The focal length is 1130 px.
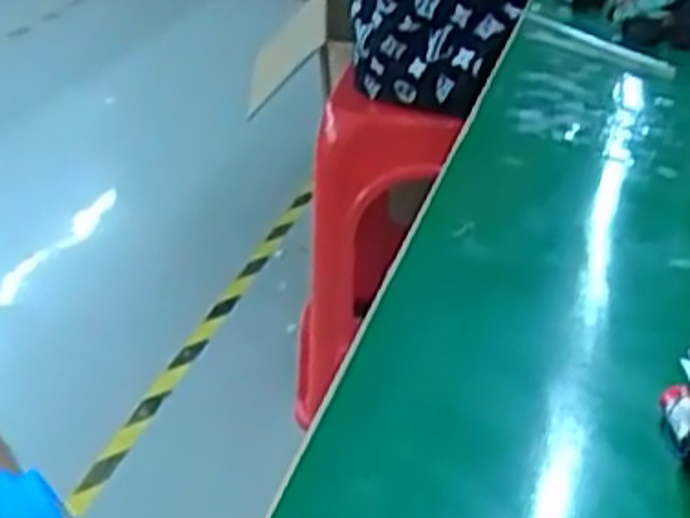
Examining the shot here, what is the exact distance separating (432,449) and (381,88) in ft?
3.784

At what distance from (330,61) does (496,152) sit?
1393 millimetres

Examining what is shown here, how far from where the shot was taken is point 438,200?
24.05 inches

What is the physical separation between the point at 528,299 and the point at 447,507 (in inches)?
6.28

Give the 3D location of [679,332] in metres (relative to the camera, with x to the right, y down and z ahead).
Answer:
(0.149, 0.033, 0.497)

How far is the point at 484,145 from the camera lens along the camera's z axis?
26.85 inches

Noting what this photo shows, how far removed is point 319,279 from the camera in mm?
1747

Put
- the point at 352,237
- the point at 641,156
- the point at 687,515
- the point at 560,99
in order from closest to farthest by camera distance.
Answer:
the point at 687,515 < the point at 641,156 < the point at 560,99 < the point at 352,237

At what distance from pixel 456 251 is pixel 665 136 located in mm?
220

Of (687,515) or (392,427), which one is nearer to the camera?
(687,515)

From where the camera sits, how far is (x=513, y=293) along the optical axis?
1.762ft

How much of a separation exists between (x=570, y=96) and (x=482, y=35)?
2.181 ft

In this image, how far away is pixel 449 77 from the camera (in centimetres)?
144.2

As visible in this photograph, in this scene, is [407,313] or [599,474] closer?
[599,474]

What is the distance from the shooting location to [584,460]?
0.423 meters

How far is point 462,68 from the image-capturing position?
1418mm

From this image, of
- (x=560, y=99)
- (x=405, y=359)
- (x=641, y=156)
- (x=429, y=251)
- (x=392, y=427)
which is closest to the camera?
(x=392, y=427)

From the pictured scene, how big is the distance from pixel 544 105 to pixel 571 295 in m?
0.255

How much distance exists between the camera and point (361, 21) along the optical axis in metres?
1.522

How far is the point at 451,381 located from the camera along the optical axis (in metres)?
0.475

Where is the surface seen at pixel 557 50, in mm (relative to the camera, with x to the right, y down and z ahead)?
(164, -162, 864)

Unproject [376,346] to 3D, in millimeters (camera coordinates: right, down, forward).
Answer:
(14, 39, 498)

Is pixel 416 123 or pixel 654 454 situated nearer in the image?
pixel 654 454
